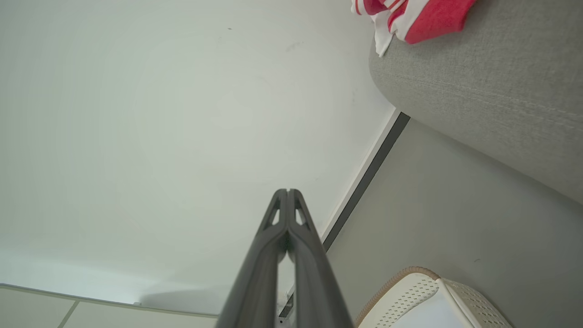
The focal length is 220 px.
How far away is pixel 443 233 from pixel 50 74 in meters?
1.065

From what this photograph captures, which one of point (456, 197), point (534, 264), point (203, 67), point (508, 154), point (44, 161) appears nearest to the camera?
point (508, 154)

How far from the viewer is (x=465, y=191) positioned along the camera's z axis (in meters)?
0.499

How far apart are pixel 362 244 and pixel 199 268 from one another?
695 millimetres

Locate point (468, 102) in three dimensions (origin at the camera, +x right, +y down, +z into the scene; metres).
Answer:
(0.171, -0.076, 0.208)

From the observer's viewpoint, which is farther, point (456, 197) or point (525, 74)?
point (456, 197)

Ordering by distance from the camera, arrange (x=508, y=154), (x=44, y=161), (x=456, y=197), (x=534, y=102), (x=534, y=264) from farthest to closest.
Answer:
(x=44, y=161), (x=456, y=197), (x=534, y=264), (x=508, y=154), (x=534, y=102)

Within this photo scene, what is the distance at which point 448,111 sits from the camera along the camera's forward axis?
24.3cm

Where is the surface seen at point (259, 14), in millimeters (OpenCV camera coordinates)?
(-76, -407, 535)

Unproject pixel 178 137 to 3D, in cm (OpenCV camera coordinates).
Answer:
(-33.9, -13.0, 66.8)

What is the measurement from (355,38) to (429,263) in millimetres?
608

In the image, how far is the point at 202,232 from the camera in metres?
0.866

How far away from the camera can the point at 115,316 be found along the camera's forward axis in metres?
0.800

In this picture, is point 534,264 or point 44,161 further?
point 44,161

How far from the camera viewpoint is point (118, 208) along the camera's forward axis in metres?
0.765

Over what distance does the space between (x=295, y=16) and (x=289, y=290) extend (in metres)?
1.035

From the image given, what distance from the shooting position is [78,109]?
0.590m

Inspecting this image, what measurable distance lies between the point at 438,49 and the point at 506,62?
81 mm

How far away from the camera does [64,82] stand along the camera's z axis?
552 millimetres

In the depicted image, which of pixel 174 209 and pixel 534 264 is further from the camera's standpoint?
pixel 174 209

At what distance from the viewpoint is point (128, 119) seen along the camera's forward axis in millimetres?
622

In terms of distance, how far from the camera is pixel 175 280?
3.249 feet

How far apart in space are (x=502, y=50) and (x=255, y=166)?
652mm
